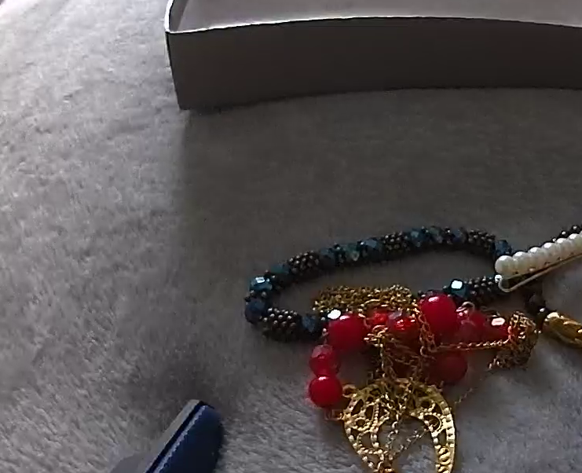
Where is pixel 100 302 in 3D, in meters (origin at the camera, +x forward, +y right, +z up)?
(0.136, -0.058, -0.018)

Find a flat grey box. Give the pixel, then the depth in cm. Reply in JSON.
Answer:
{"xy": [422, 66], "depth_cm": 20.0}

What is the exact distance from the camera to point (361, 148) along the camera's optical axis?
0.18 metres

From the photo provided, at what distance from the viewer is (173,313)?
0.427 ft

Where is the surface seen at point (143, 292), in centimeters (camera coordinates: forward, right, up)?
(13.7, -4.4, -1.5)

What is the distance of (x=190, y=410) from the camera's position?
0.332 ft

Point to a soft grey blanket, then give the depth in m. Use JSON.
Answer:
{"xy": [29, 223], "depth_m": 0.167}

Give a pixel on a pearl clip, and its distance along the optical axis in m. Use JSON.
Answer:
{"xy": [563, 248], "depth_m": 0.125}

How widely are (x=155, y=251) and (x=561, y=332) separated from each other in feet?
0.40

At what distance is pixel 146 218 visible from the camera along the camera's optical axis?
161 mm

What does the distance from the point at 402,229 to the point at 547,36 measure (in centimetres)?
13.0

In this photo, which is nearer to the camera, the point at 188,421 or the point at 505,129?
the point at 188,421

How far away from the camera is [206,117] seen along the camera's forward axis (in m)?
0.20

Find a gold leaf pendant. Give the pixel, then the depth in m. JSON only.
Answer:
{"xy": [410, 443], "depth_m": 0.093}

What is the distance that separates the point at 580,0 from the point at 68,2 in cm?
45.5

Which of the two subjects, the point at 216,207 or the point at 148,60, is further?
the point at 148,60

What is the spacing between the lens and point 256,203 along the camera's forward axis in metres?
0.16

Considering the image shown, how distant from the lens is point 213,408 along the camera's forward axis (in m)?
0.11

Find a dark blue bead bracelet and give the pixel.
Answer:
[367, 254]

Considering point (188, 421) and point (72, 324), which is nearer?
point (188, 421)

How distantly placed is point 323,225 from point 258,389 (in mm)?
59

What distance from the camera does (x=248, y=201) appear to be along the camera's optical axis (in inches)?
6.40
